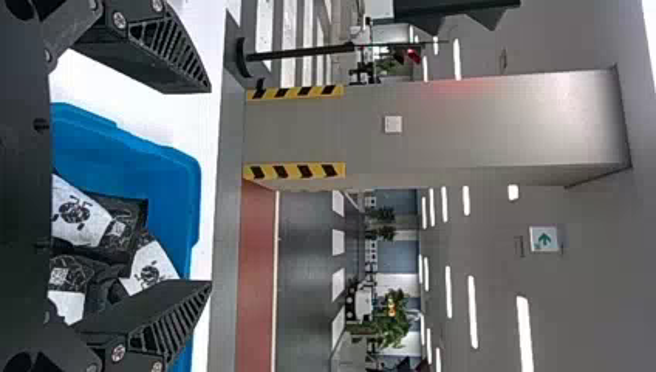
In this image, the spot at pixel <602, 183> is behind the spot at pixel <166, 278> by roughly 2.06 m.
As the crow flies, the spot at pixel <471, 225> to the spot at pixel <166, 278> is 6.53 m.
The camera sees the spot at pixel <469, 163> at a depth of 2.34 m.
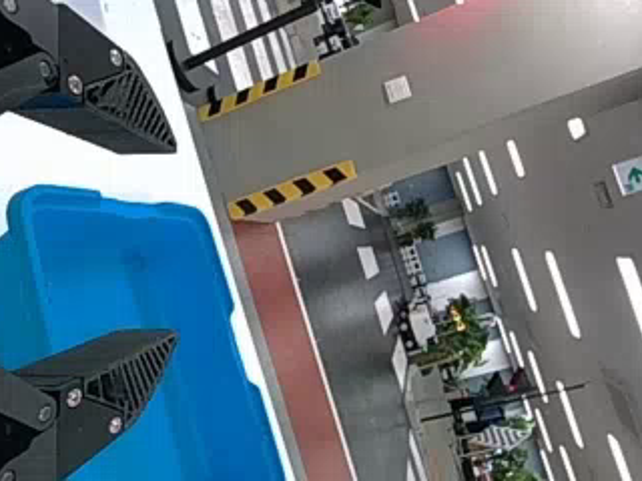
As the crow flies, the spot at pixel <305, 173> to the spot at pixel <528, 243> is 6.11 m.
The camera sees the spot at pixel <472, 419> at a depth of 10.72 m.
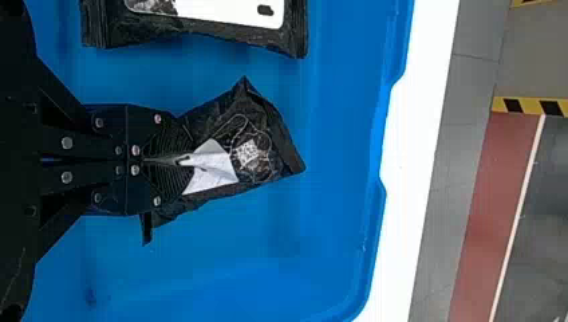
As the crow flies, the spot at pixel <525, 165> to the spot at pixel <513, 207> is 0.38 m.
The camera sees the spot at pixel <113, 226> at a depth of 0.20 m.
